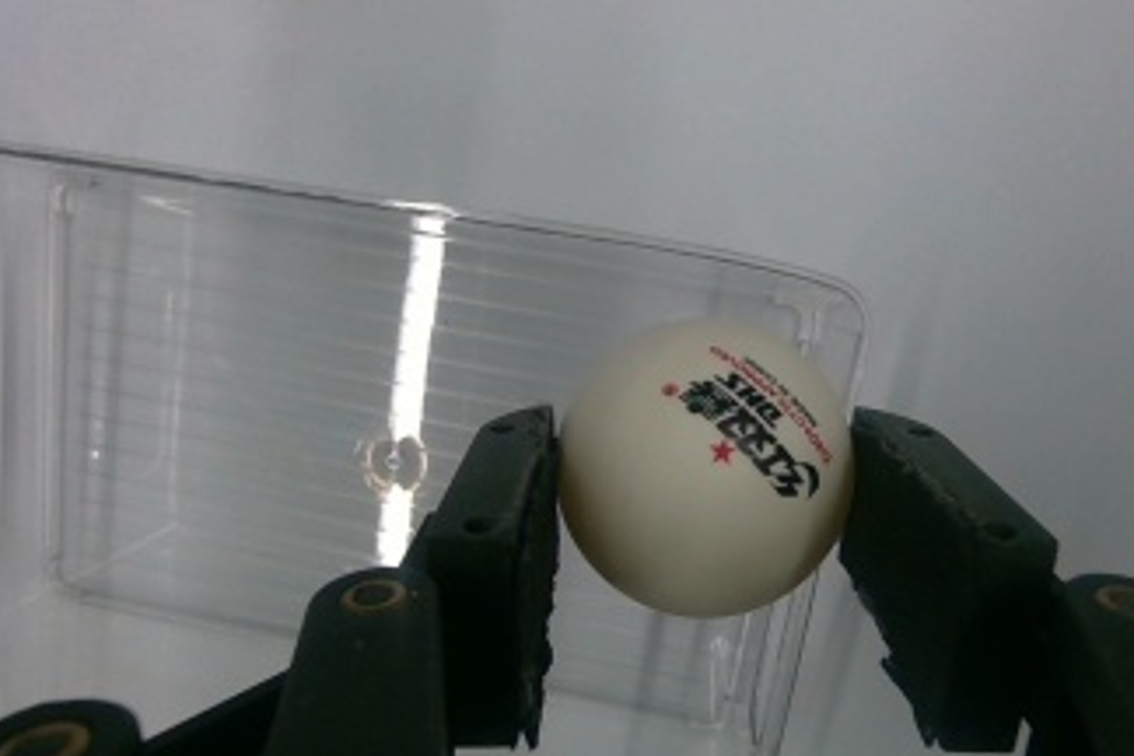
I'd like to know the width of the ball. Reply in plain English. I'd put it at 0.034 meters.
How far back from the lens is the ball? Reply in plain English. The depth is 0.082 meters.
